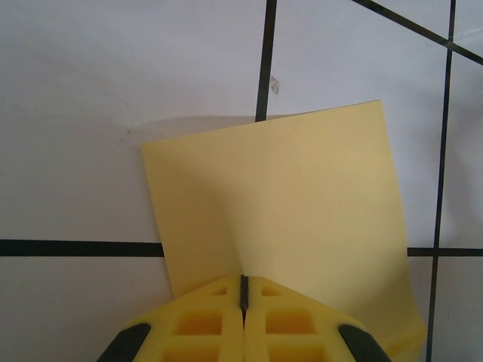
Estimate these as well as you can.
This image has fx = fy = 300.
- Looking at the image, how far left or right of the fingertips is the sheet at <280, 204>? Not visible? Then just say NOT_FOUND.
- 1.2 centimetres to the right to line up with the sheet at <280, 204>.
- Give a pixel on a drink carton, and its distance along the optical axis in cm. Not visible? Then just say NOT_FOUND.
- NOT_FOUND
